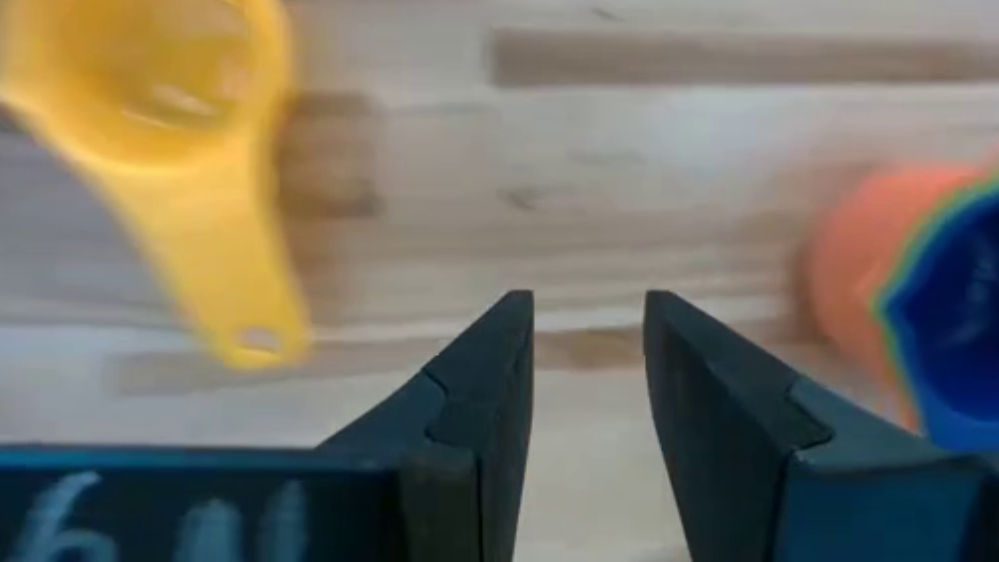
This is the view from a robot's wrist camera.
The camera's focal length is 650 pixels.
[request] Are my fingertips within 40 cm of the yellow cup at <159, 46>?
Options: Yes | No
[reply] Yes
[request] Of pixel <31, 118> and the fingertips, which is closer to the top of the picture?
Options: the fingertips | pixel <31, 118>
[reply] pixel <31, 118>
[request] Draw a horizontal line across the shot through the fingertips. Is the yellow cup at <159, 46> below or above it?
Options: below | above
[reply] above
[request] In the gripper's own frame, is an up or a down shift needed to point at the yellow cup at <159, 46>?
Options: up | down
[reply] up
